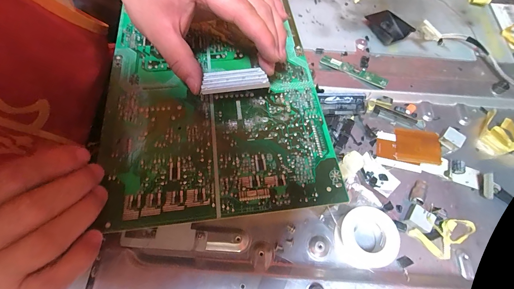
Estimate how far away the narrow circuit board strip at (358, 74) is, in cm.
27.7
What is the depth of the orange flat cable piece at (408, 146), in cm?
24.6
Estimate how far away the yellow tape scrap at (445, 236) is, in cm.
21.2
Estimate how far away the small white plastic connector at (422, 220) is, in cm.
21.5
